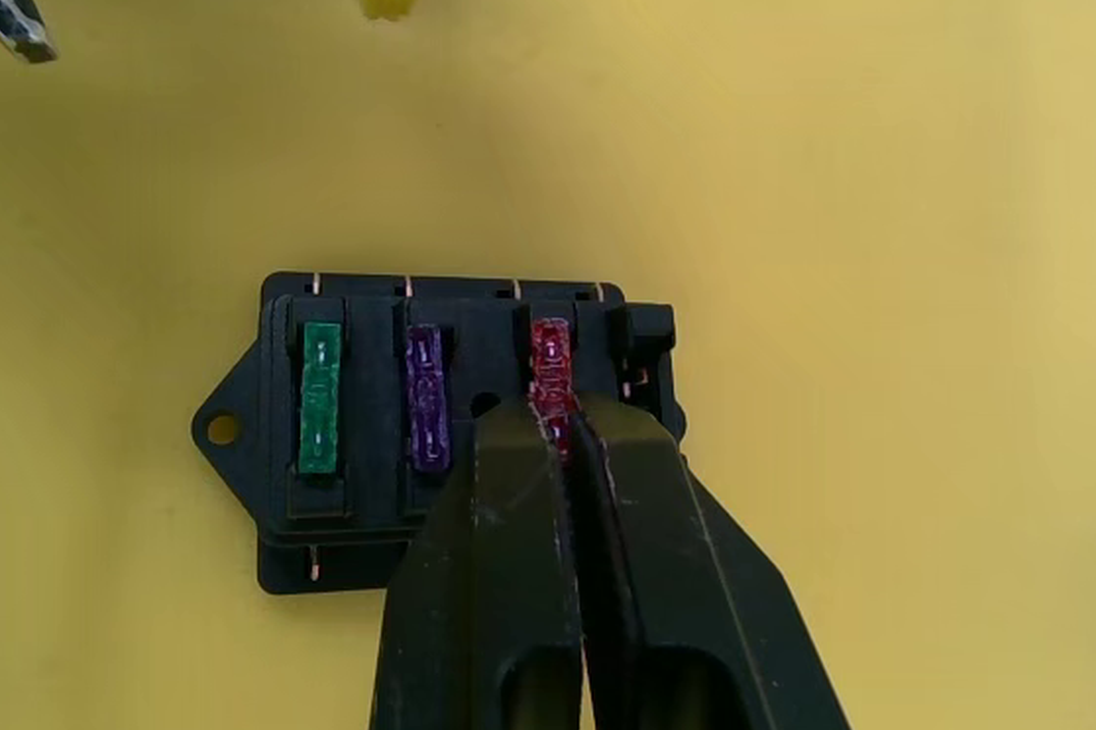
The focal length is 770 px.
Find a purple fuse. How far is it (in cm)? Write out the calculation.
Location: (423, 395)
Edges: (422, 326), (432, 473)
Span in pixels = √((432 - 422)² + (473 - 326)²) = 147 px
Physical span ≈ 2.1 cm
Distance from the camera = focal length · physical span / span in pixels = 770 · 2.1 / 147 = 11.0 cm
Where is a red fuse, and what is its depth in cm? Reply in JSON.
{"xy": [548, 362], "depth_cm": 11.1}
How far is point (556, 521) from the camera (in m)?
0.067
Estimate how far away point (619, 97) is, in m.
0.149
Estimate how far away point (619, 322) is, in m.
0.118
